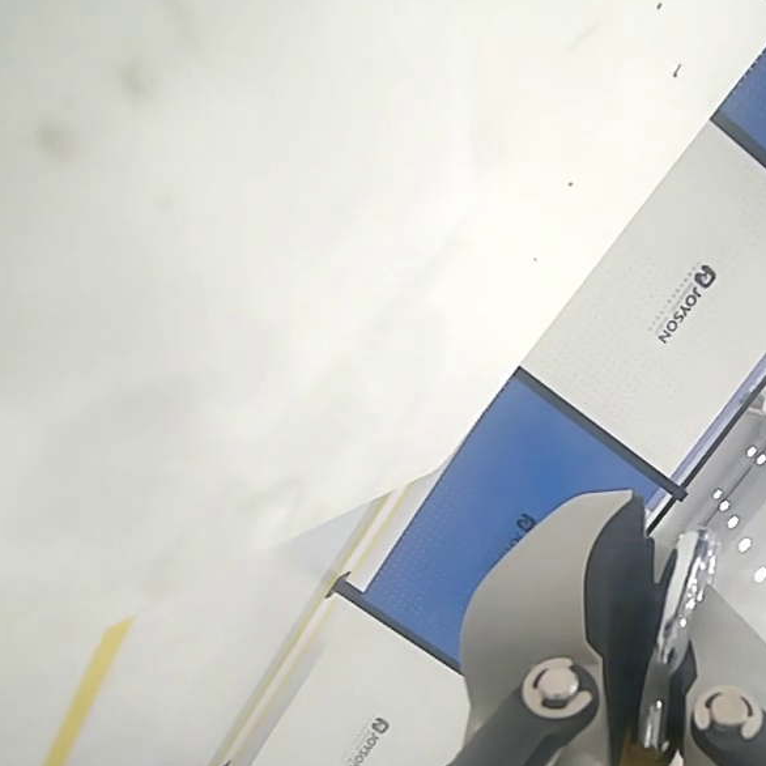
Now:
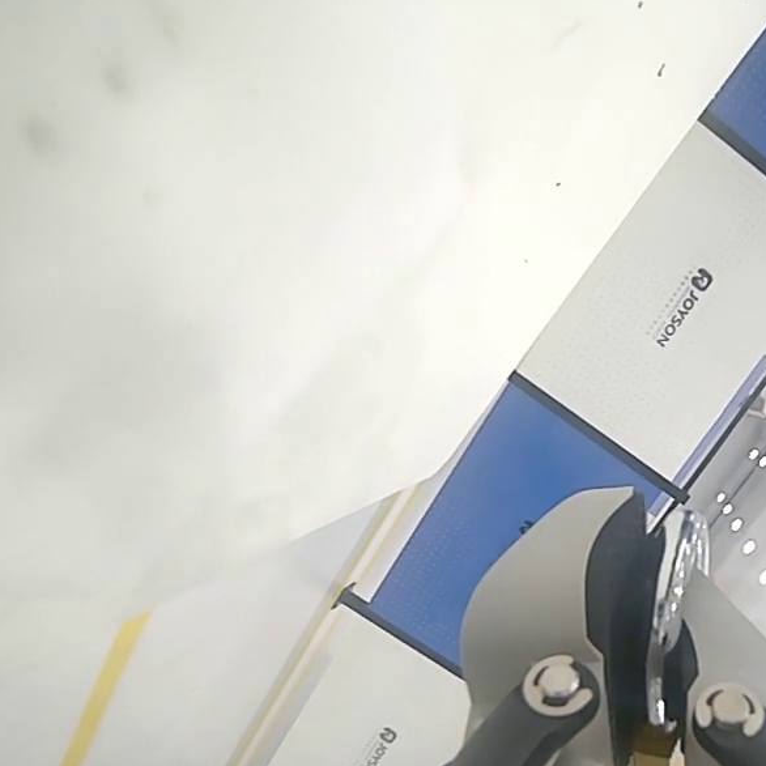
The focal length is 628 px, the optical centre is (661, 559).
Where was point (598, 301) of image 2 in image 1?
[600, 295]
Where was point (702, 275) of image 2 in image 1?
[706, 271]
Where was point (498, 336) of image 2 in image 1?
[505, 336]
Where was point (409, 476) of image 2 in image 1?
[410, 473]
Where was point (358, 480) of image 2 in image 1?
[361, 477]
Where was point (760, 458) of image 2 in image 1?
[757, 455]
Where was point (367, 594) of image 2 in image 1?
[362, 583]
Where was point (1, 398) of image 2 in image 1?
[8, 404]
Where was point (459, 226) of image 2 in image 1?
[471, 227]
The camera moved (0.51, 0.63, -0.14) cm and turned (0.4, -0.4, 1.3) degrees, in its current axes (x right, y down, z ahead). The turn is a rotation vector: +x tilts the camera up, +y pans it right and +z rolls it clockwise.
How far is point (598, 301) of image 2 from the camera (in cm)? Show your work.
In image 1: (600, 295)
Lens distortion: small
Without the rotation = (600, 295) rotated by (-0.4, 0.4, -1.3) degrees = (599, 302)
Disparity in x = 599 - 598 = 1 px, too small to triangulate
Depth ~ 290.8 cm
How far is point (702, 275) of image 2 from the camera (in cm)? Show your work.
In image 1: (706, 271)
Lens distortion: small
Without the rotation = (706, 271) rotated by (-0.4, 0.4, -1.3) degrees = (704, 275)
Disparity in x = 704 - 702 = 2 px, too small to triangulate
Depth ~ 286.8 cm
